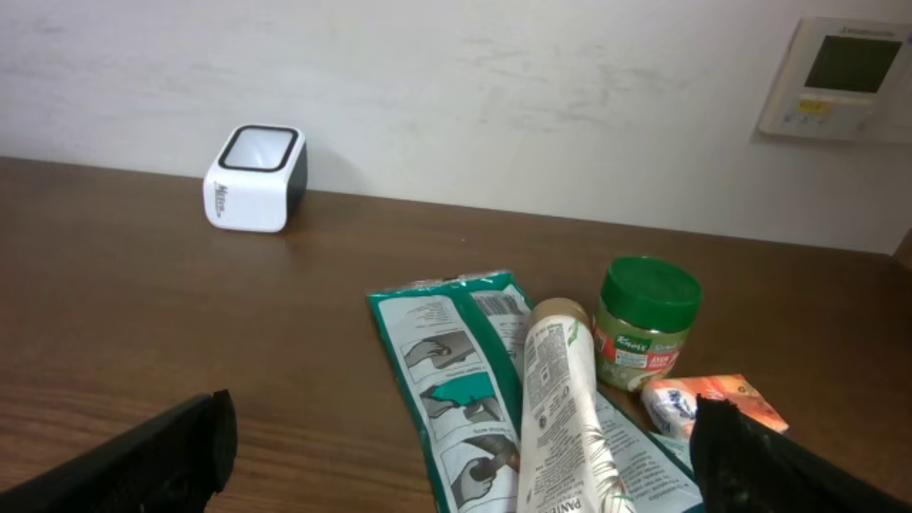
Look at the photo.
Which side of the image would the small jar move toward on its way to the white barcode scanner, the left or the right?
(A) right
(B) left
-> (B)
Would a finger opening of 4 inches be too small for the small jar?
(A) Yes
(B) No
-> (B)
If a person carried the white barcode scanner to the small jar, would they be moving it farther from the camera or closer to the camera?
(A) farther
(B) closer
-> (B)
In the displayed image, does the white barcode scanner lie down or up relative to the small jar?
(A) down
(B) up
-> (B)
